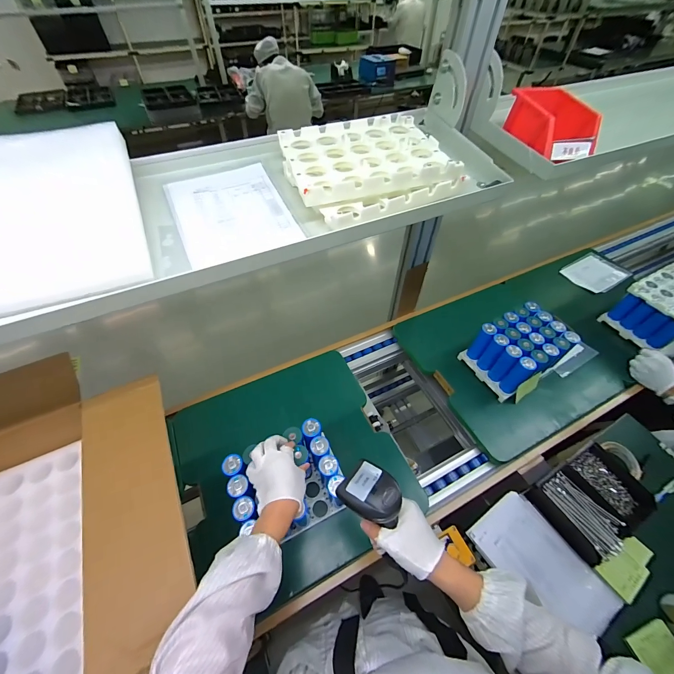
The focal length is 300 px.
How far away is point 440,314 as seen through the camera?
3.475ft

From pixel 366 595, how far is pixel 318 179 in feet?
4.731

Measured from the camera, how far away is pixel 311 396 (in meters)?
0.896

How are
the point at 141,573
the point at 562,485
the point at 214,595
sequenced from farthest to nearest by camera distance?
the point at 562,485 → the point at 141,573 → the point at 214,595

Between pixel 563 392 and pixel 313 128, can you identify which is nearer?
pixel 313 128

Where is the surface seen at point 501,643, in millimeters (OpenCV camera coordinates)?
(200, 372, 368)

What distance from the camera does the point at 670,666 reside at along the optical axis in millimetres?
538

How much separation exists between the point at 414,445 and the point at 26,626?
3.803ft

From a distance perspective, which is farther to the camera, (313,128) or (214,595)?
(313,128)

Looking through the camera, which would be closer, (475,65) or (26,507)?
(475,65)

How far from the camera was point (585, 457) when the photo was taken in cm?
74.7

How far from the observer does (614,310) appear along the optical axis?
1.038 meters

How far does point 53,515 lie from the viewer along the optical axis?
0.585 metres

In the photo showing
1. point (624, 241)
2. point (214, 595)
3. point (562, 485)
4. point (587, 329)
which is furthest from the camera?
point (624, 241)

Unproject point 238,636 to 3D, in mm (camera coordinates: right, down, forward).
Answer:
(-116, 353, 358)

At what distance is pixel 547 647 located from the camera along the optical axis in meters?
0.355

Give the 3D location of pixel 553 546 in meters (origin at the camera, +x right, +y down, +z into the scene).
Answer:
(0.468, 0.452, 0.655)

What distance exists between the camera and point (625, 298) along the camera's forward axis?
99.1 centimetres

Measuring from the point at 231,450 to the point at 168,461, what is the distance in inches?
11.41

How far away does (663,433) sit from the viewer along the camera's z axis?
2.924ft

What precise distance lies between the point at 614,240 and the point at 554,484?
1.349 m

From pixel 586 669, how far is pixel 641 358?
2.844ft

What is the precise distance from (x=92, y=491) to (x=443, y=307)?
103.6 cm
